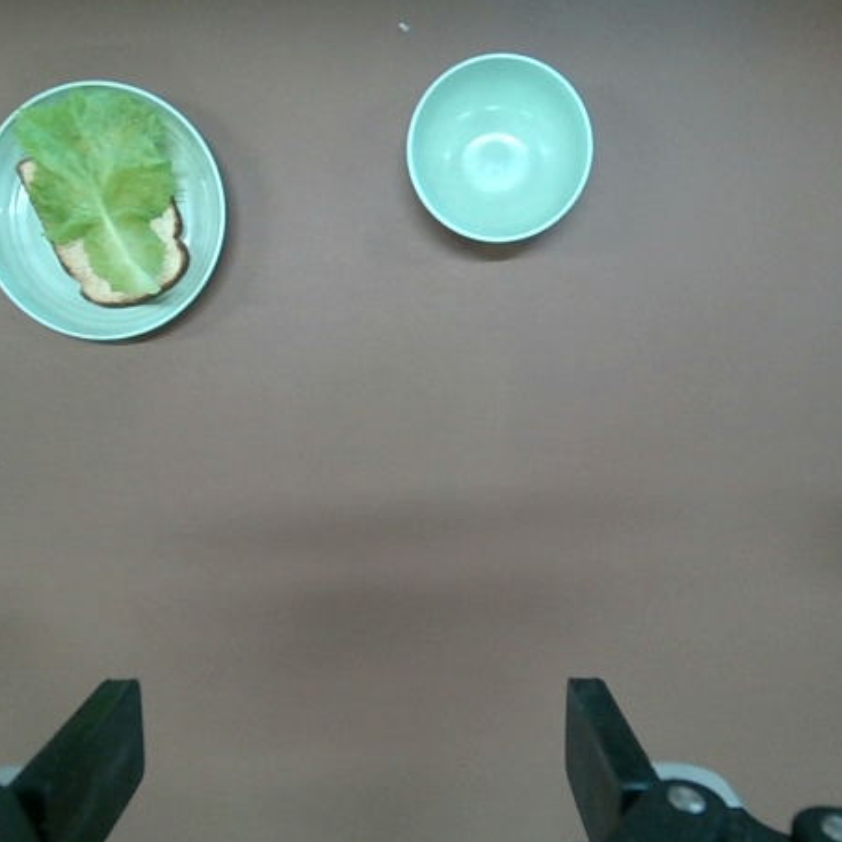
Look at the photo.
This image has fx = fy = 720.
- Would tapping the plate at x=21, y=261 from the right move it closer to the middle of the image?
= no
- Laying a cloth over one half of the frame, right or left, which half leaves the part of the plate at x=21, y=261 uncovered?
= right
